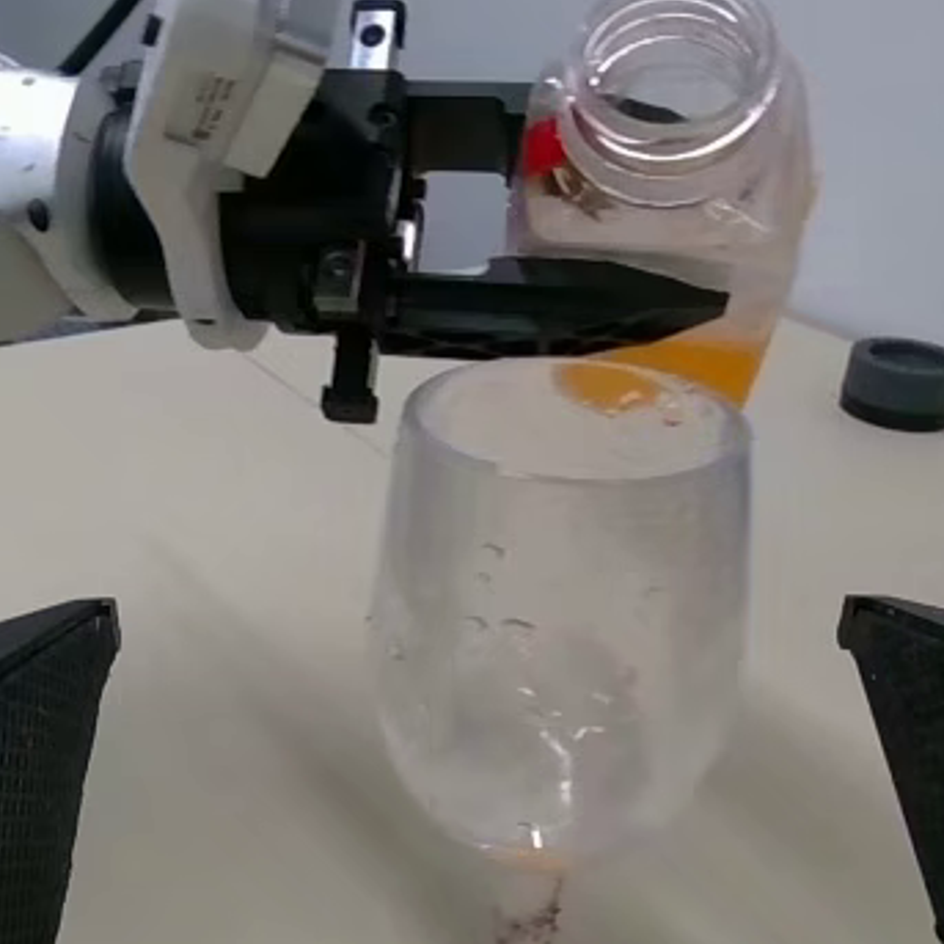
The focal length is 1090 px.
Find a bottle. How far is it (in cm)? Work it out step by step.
Location: (664, 155)
Edge pixels: (530, 114), (805, 219)
Size in pixels = √((805 − 530)² + (219 − 114)²) = 294 px
True size ≈ 6.0 cm
Distance = focal length × true size ÷ size in pixels = 1090 × 6.0 ÷ 294 = 22.2 cm
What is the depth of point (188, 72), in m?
0.193
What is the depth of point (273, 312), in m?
0.252
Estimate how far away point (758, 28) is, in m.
0.207
